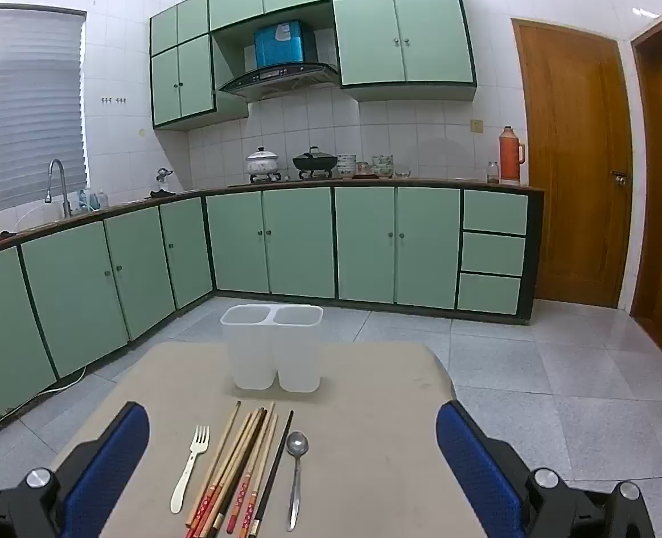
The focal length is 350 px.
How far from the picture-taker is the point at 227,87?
2.11 m

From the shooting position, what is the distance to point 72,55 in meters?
1.56

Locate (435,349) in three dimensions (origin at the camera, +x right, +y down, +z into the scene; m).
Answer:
(0.524, 0.386, 1.644)

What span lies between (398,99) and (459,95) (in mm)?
448

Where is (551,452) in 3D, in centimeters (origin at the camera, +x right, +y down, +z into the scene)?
(78.7, 59.5, 90.7)

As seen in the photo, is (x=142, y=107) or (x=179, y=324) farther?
(x=142, y=107)

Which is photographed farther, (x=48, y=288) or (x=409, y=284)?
(x=409, y=284)

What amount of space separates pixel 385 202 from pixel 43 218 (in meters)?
2.04

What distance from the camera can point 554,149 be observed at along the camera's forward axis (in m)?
1.96

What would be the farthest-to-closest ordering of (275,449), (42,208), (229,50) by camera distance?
(229,50) → (42,208) → (275,449)

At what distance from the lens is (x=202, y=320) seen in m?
2.08

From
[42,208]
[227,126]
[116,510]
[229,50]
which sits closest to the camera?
[116,510]

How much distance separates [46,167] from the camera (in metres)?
1.56

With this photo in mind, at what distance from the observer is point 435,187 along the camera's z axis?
181.6cm

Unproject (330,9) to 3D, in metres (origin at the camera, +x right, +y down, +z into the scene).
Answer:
(0.052, -1.741, 1.861)

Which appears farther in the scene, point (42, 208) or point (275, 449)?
point (42, 208)

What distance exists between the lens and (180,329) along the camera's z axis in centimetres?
194.5

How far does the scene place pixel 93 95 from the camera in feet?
5.93

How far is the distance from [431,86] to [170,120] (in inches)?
73.83

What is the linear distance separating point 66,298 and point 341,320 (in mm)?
1498

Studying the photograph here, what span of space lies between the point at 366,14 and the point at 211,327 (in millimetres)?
2143

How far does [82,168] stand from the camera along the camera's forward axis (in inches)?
71.98

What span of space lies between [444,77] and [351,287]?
1.39 metres
